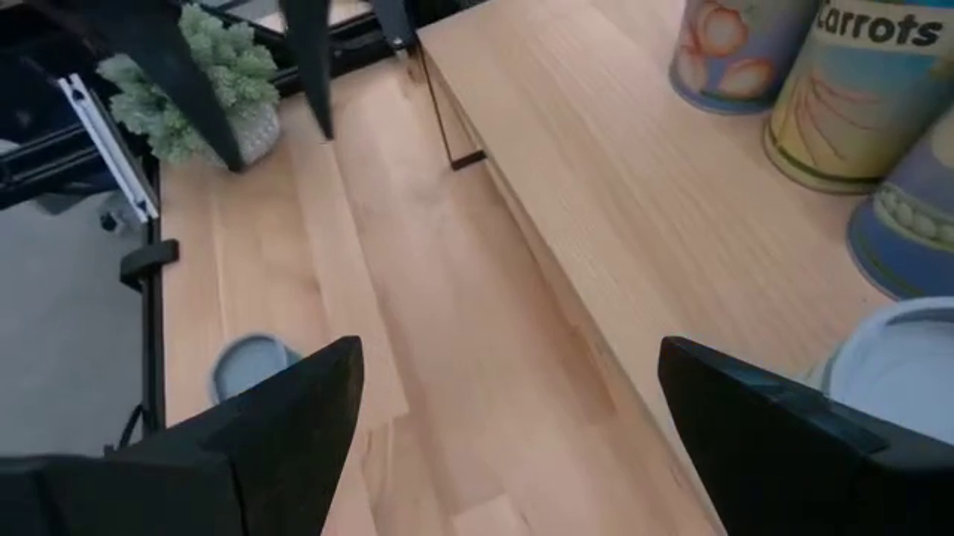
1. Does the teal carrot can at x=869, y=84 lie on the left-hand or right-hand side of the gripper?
right
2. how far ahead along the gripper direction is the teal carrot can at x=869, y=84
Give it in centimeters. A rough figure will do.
10
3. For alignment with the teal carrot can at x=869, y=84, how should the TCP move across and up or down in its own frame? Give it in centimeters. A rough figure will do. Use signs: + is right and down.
[14, -6]
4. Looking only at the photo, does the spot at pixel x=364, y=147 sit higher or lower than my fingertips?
higher
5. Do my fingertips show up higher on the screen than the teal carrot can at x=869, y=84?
no
